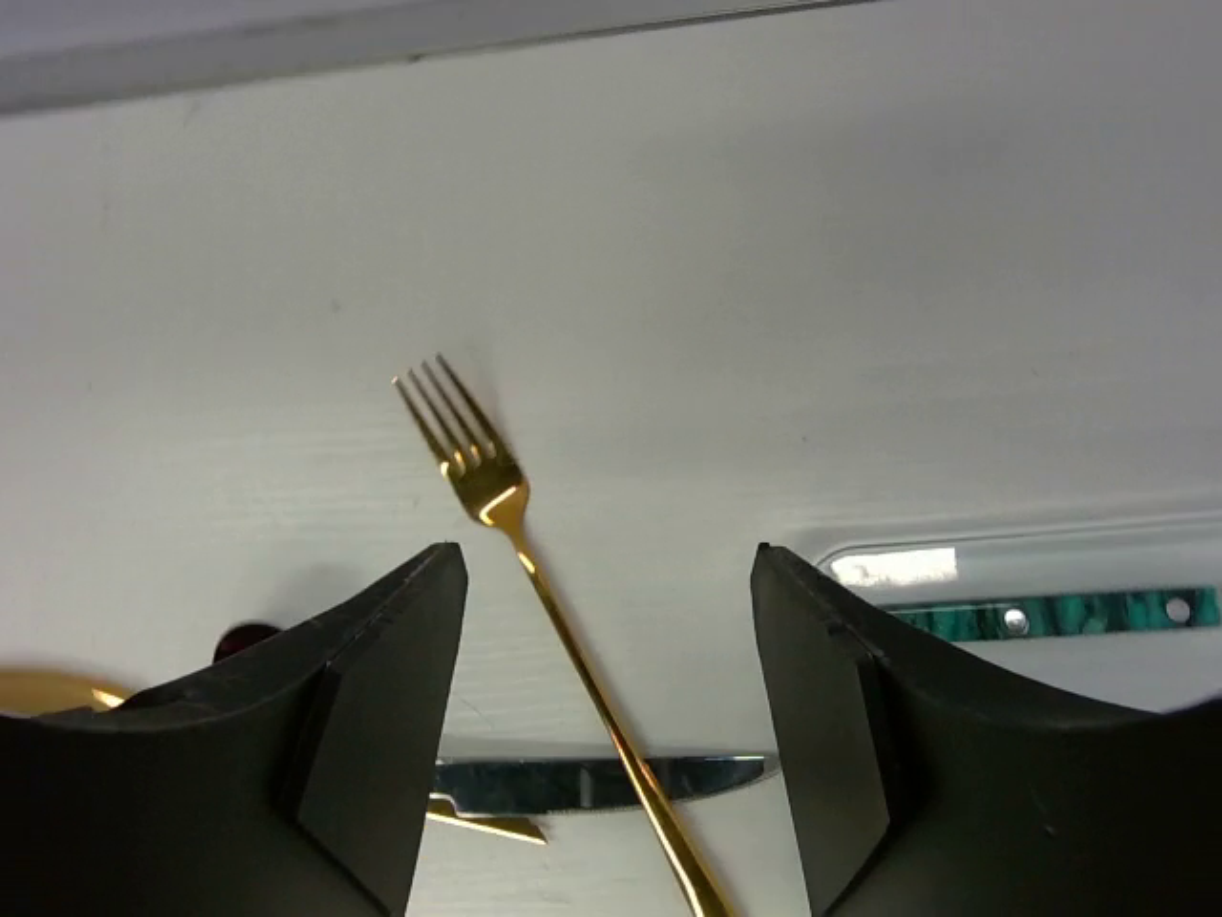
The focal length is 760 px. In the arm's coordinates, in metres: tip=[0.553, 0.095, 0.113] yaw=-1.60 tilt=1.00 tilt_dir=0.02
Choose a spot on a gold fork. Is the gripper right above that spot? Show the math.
Gold fork: at (478, 463)
Going straight down, the gripper lands at: (636, 561)
Error right in the picture ~ -0.054 m
Error up in the picture ~ 0.034 m
Picture right, in the arm's axes = (cos(yaw), sin(yaw)) = (cos(-1.60), sin(-1.60)) = (-0.029, -1.000)
Picture up, in the arm's axes = (-sin(yaw), cos(yaw)) = (1.000, -0.029)
Move = error right * picture right + error up * picture up = -0.054 * (-0.029, -1.000) + 0.034 * (1.000, -0.029) = (0.036, 0.053) m
New position = tip + move = (0.553, 0.095) + (0.036, 0.053) = (0.589, 0.148) m
Distance to move = sqrt(0.036**2 + 0.053**2) = 0.064 m
Lined up (within 0.02 m)? 0.064 >= 0.02, so no
